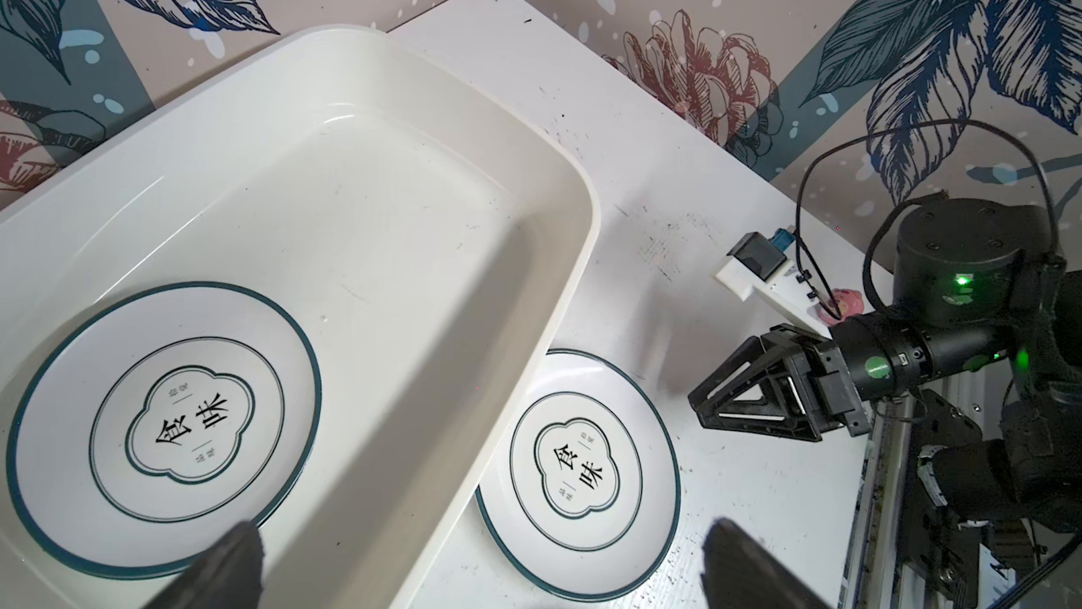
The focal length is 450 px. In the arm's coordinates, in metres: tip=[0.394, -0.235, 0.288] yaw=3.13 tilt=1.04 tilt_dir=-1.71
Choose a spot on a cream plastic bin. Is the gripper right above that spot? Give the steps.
Cream plastic bin: at (398, 223)
Where the gripper would land: (406, 570)
Offset right in the image ~ -0.024 m
Offset up in the image ~ 0.278 m
Image right, in the arm's axes = (cos(yaw), sin(yaw)) = (cos(3.13), sin(3.13)) = (-1.000, 0.012)
Image up, in the arm's axes = (-sin(yaw), cos(yaw)) = (-0.012, -1.000)
Move = offset right * image right + offset up * image up = -0.024 * (-1.000, 0.012) + 0.278 * (-0.012, -1.000) = (0.021, -0.278) m
Target = tip + move = (0.394, -0.235) + (0.021, -0.278) = (0.415, -0.513) m
Length of the move = sqrt(0.021**2 + (-0.278)**2) = 0.279 m
Lined up (within 0.02 m)? 0.279 >= 0.02, so no
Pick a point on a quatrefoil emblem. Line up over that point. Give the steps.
Quatrefoil emblem: at (165, 433)
Where the gripper would land: (406, 570)
Offset right in the image ~ -0.163 m
Offset up in the image ~ 0.076 m
Image right, in the arm's axes = (cos(yaw), sin(yaw)) = (cos(3.13), sin(3.13)) = (-1.000, 0.012)
Image up, in the arm's axes = (-sin(yaw), cos(yaw)) = (-0.012, -1.000)
Move = offset right * image right + offset up * image up = -0.163 * (-1.000, 0.012) + 0.076 * (-0.012, -1.000) = (0.162, -0.078) m
Target = tip + move = (0.394, -0.235) + (0.162, -0.078) = (0.556, -0.313) m
Length of the move = sqrt(0.162**2 + (-0.078)**2) = 0.180 m
Lined up already (within 0.02 m)? 0.180 >= 0.02, so no
